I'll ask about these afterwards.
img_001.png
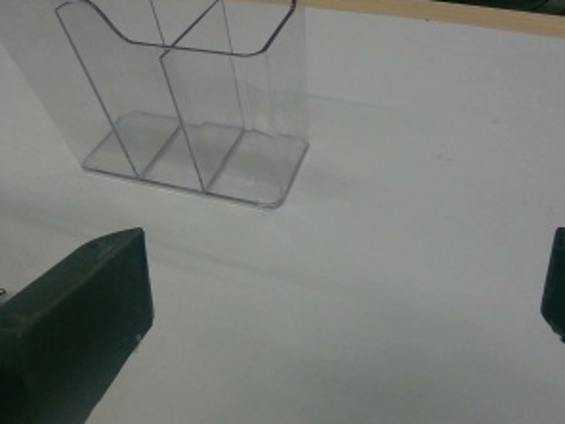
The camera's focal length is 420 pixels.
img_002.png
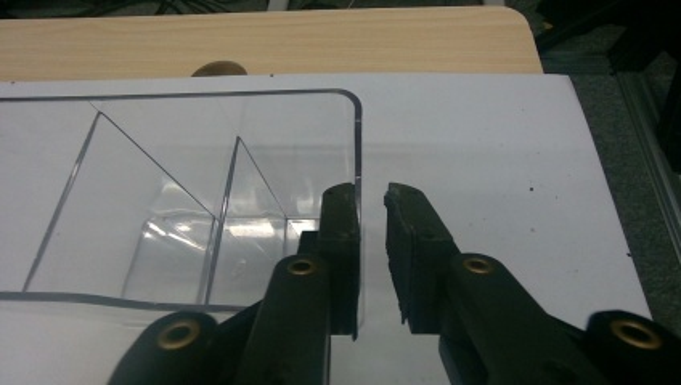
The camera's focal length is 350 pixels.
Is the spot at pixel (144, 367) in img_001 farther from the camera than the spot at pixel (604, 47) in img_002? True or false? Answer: False.
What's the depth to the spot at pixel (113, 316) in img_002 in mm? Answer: 178
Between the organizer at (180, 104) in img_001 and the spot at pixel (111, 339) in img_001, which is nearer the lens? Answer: spot at pixel (111, 339) in img_001
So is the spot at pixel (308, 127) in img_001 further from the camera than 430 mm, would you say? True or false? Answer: False.
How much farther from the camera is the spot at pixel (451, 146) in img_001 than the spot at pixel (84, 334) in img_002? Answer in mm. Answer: 65
